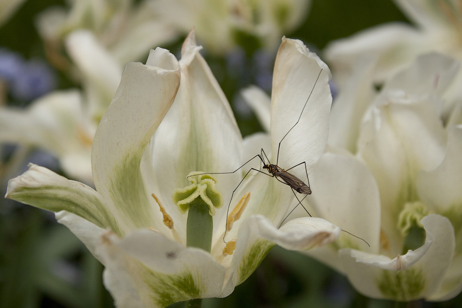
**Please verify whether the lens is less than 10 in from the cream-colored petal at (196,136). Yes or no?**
yes

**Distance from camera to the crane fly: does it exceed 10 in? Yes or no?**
no

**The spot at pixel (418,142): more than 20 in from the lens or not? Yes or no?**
no

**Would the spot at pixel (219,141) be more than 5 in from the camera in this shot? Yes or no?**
yes

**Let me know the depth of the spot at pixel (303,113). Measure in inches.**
7.5

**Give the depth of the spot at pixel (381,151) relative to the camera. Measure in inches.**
8.5

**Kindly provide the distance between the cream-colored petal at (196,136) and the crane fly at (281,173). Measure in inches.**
1.2

